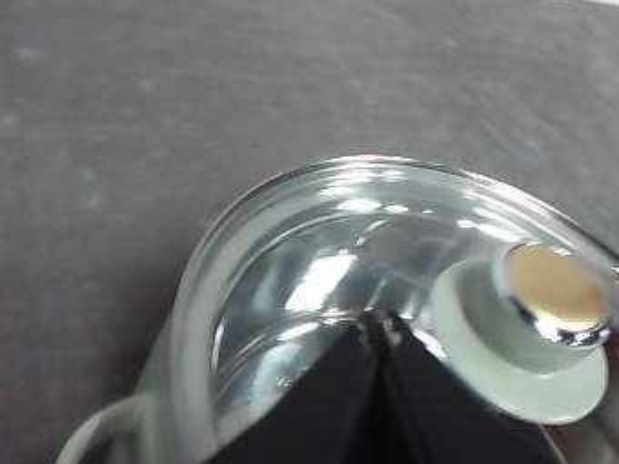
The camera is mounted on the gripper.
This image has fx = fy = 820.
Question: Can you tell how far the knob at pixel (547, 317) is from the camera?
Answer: Approx. 27 centimeters

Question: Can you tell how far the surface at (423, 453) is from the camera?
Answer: Approx. 9 centimeters

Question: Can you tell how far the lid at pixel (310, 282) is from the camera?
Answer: Approx. 37 centimeters

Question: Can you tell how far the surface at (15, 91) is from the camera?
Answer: Approx. 55 centimeters

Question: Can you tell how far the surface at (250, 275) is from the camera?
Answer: Approx. 34 centimeters

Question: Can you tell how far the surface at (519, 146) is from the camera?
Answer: Approx. 70 centimeters

